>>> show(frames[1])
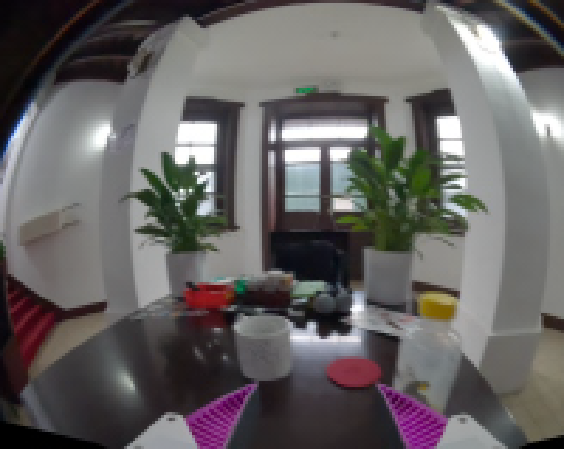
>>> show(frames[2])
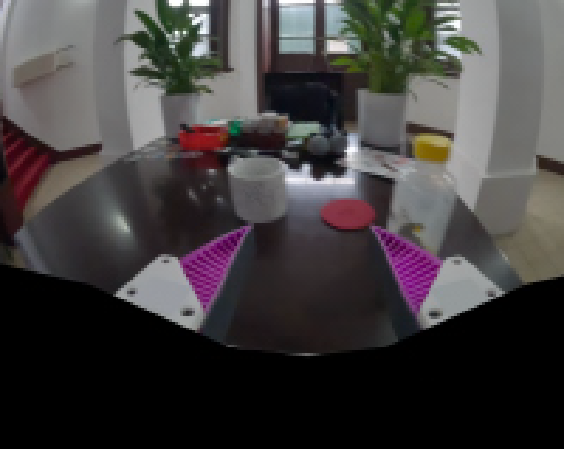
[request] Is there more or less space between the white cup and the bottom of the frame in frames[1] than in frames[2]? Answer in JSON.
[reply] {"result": "less"}
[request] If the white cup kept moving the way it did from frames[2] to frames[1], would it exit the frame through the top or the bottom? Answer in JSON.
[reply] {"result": "the bottom"}
